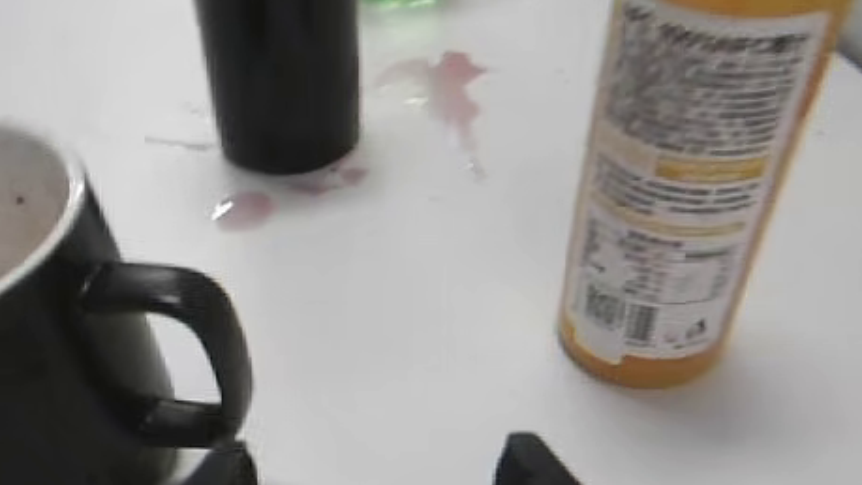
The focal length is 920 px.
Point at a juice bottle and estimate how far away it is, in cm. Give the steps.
Pixel: (708, 132)
Edge pixels: (592, 115), (791, 156)
Span in the image = √((791 - 592)² + (156 - 115)²) = 203 px
Physical span ≈ 4.7 cm
Distance = focal length × physical span / span in the image = 920 × 4.7 / 203 = 21.3 cm
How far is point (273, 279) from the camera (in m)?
0.314
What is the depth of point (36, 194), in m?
0.233
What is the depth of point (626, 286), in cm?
24.8
